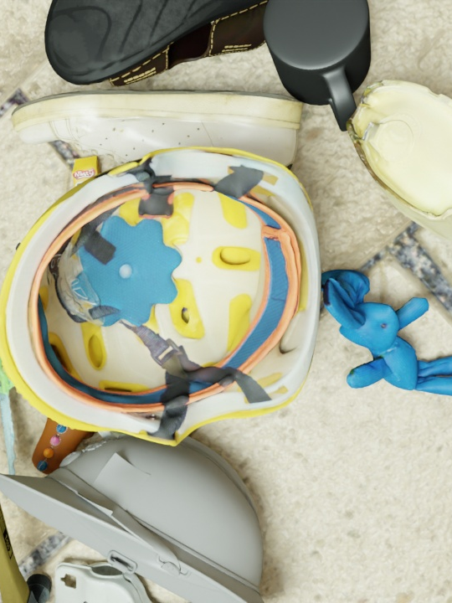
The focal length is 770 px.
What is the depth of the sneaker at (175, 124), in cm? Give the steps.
Opposite edges: (12, 125), (300, 125)
Real size across the view ≈ 24.5 cm
Apparent size = 300 - 12 = 288 px
Distance = focal length * real size / apparent size = 770 * 24.5 / 288 = 65.5 cm
